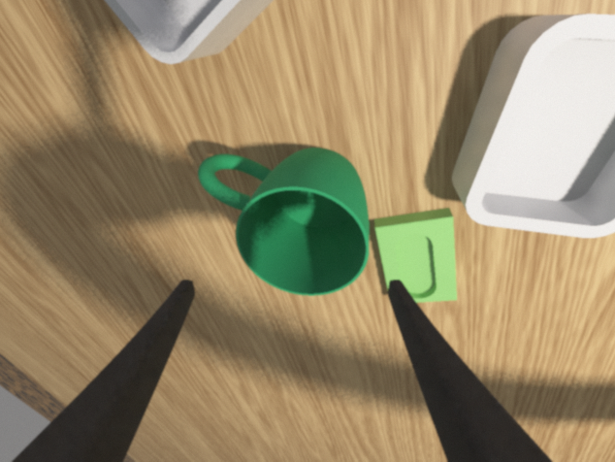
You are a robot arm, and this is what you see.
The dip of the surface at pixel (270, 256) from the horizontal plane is 89°.
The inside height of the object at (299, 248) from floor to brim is 7 cm.
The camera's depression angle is 54°.
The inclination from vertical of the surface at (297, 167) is 2°.
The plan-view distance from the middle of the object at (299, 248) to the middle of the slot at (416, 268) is 10 cm.
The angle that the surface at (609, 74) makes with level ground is 0°.
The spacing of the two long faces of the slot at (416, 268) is 3 cm.
